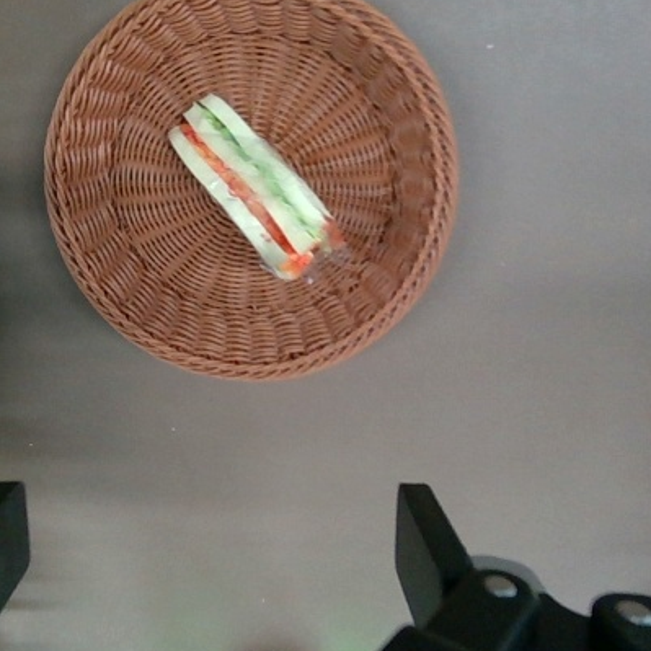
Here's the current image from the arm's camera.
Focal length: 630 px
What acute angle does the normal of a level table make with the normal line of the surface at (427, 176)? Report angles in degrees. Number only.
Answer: 64
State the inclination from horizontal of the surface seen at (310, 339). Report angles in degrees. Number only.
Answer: 62
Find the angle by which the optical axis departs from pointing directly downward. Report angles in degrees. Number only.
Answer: 22
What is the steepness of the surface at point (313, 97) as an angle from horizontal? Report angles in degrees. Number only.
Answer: 8
